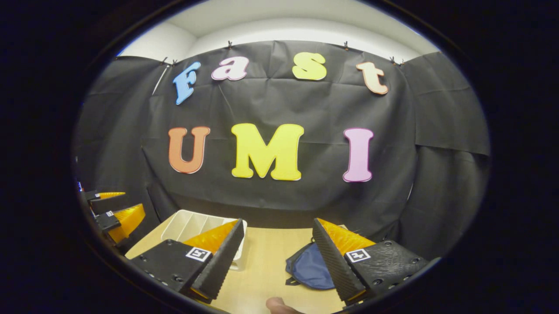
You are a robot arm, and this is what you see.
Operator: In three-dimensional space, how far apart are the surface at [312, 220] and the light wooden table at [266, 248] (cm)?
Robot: 30.1 cm
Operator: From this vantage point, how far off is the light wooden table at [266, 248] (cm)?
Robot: 61.3 cm
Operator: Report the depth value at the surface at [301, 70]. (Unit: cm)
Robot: 59.9 cm
